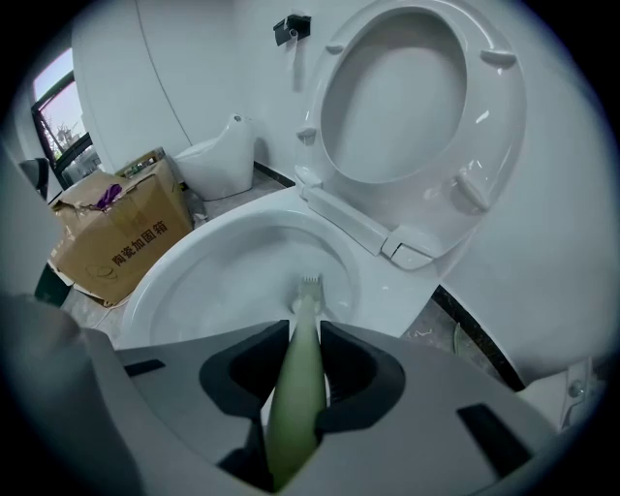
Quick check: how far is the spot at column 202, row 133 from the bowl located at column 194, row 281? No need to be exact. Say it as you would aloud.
one thousand seven hundred thirty-two millimetres
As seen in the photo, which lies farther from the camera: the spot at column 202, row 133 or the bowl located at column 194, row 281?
the spot at column 202, row 133
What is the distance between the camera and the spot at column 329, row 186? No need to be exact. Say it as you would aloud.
two hundred sixty-three millimetres
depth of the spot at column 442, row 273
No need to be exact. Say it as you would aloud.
one hundred eighty-nine millimetres
